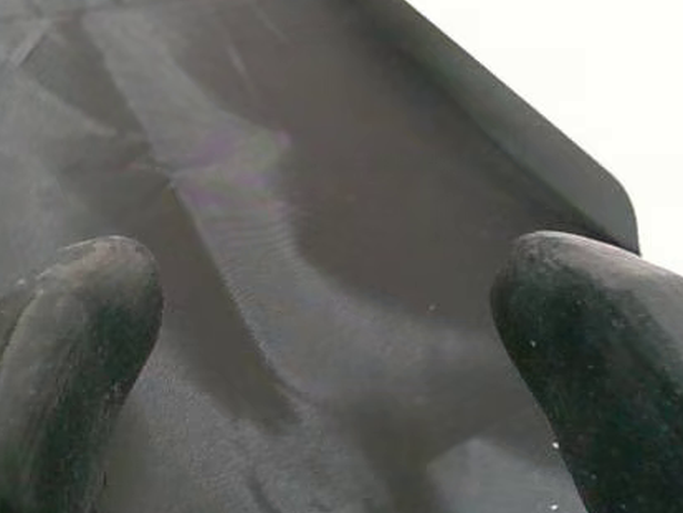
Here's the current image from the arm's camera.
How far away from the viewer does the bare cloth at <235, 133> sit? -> 0.212m.
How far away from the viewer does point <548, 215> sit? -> 0.198m.
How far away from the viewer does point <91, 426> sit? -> 0.072m.
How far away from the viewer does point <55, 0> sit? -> 0.254m.
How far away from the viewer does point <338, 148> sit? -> 0.213m.
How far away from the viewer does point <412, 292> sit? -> 0.172m.
